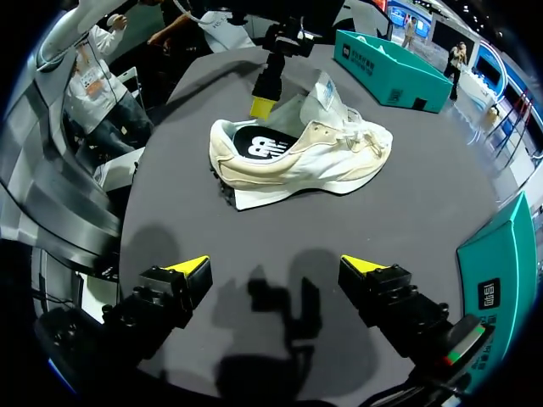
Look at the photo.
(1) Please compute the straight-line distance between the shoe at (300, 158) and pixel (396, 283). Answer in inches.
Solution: 6 inches
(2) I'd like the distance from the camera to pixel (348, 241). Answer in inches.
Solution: Depth: 9 inches.
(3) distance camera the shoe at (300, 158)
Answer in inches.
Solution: The depth is 8 inches.
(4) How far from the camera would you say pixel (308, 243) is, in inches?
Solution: Close to 9 inches.
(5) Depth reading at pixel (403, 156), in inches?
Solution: Estimated at 12 inches.
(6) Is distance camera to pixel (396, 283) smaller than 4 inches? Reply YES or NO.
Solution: YES.
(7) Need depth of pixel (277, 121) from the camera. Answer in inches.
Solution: About 9 inches.
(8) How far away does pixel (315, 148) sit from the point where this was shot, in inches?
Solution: 8 inches.
